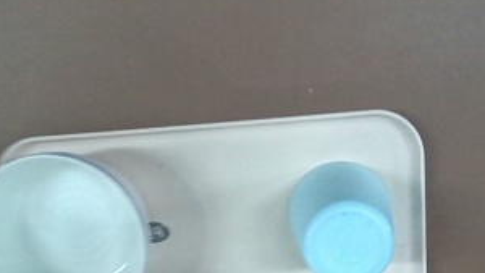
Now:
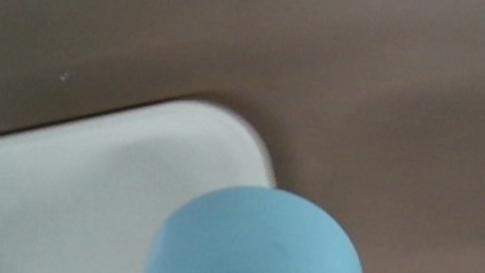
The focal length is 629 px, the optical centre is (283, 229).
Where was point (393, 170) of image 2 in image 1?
out of view
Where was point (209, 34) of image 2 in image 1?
[399, 74]
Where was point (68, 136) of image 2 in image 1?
[303, 125]
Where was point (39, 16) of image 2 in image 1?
[305, 52]
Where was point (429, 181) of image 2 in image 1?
out of view
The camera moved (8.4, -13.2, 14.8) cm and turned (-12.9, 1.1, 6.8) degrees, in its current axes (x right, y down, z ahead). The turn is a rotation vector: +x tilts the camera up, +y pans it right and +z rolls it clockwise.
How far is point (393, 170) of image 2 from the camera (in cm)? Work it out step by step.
Same point in image 1: out of view, so can't triangulate
Depth by eye: about 28.7 cm
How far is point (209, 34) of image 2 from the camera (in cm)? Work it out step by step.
Same point in image 1: (399, 74)
Lens distortion: small
With the camera's turn undone = (399, 74) rotated by (12.9, -1.1, -6.8) degrees = (367, -100)
Parallax in x = 367 - 209 = 158 px
Pixels from centre = 367 - 283 = 84 px
Depth = (focal length * move right - pixels from centre * move ahead) / parallax = (629 * 8.4 - 84 * 14.8) / 158 = (5283.6 - 1243.2) / 158 = 4040.4 / 158 = 25.6 cm
